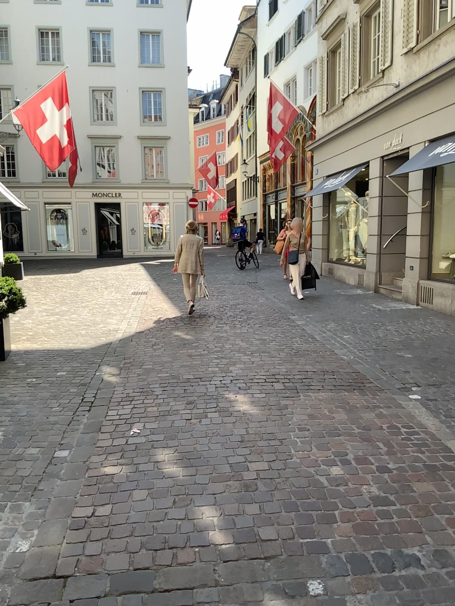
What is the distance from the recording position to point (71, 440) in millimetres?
3689

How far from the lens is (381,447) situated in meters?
3.52

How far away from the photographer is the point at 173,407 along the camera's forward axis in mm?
4297

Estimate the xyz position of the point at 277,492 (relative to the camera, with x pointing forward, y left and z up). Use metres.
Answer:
(2.92, -0.28, -1.10)

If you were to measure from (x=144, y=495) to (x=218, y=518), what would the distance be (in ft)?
1.64

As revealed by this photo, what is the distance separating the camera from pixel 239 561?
2346mm

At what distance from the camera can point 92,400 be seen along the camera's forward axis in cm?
450

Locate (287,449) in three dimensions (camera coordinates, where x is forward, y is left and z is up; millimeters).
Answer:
(3461, -399, -1018)

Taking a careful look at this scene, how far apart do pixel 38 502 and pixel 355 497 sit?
182 centimetres

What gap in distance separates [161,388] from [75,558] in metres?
2.42

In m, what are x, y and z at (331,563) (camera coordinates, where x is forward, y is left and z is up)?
(2.31, -0.47, -1.20)

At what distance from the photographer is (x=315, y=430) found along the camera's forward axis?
149 inches

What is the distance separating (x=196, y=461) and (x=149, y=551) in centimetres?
91

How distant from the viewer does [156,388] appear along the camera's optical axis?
4789 mm

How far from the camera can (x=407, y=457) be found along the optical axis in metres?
3.38

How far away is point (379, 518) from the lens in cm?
267
